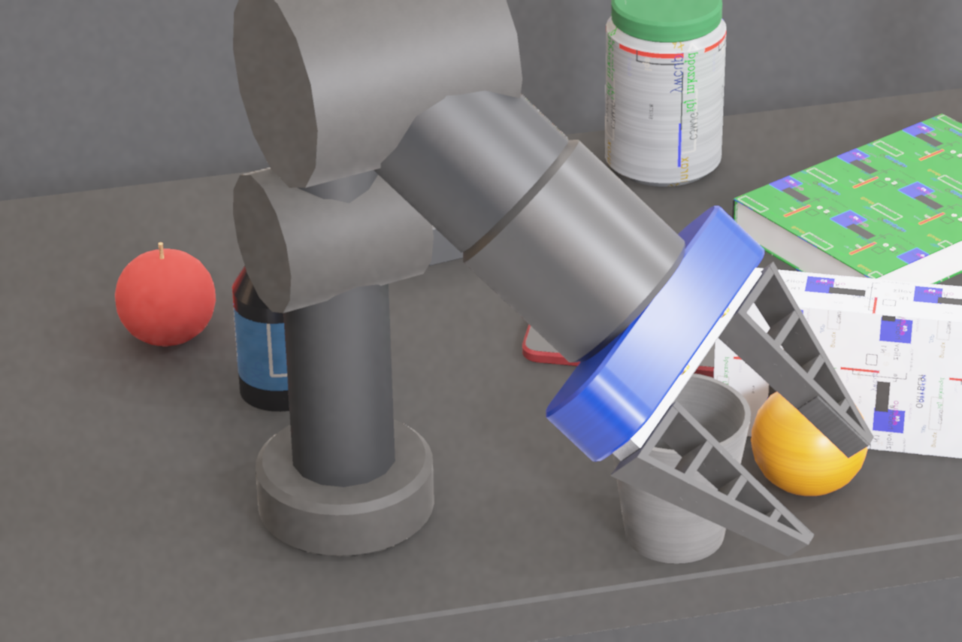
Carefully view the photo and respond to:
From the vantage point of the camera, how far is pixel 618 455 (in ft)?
3.169

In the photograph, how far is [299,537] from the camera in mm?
1458

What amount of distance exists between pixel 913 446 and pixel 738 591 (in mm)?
152

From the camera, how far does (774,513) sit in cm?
97.6

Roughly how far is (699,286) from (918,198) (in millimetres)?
780

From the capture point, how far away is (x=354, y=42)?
0.937m

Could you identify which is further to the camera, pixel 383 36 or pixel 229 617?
pixel 229 617

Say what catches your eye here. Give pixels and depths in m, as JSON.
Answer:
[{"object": "jar", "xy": [664, 89], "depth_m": 1.761}]

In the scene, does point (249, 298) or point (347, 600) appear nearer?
point (347, 600)

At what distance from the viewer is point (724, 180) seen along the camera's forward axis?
1812 millimetres

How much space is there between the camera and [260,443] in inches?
61.23

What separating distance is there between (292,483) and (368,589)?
74 millimetres

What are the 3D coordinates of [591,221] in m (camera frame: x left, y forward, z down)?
(-0.040, 0.959, -0.036)

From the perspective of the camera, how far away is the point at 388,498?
145.0 cm

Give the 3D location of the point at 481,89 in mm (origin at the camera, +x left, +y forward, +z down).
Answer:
(0, 959, -83)

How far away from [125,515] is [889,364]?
1.429 ft

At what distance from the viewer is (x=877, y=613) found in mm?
2432

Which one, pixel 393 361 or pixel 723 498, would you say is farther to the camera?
pixel 393 361
